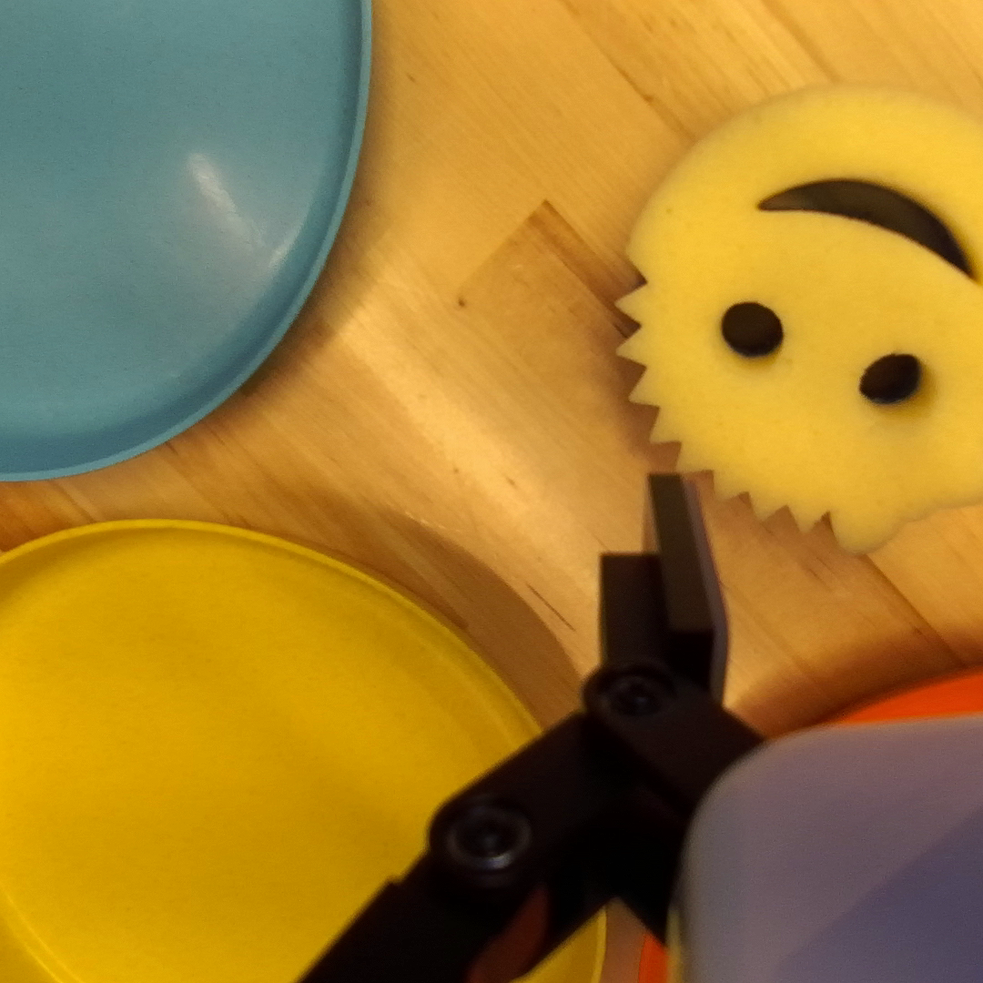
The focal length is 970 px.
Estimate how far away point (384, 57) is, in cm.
25.2
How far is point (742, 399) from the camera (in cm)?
22.6
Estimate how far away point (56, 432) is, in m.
0.29
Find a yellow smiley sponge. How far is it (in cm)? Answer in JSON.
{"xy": [852, 305], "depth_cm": 21.6}
